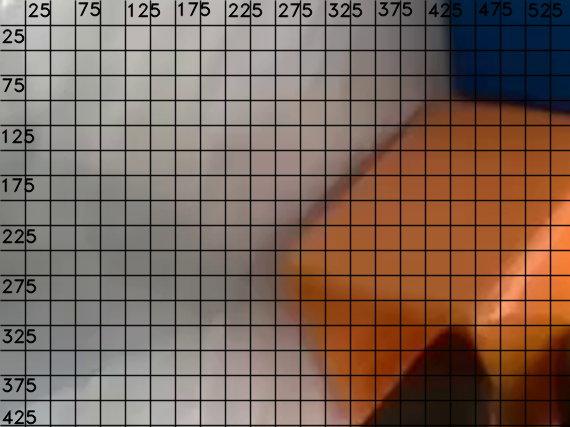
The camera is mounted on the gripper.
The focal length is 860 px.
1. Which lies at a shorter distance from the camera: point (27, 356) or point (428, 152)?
Point (27, 356)
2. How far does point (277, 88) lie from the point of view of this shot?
Around 0.104 meters
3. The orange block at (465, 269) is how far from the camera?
Around 0.097 meters
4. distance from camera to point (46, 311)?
Around 0.094 meters
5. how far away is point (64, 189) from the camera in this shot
Around 0.092 meters
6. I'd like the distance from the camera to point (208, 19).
Around 0.097 meters
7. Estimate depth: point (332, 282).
Around 0.105 meters
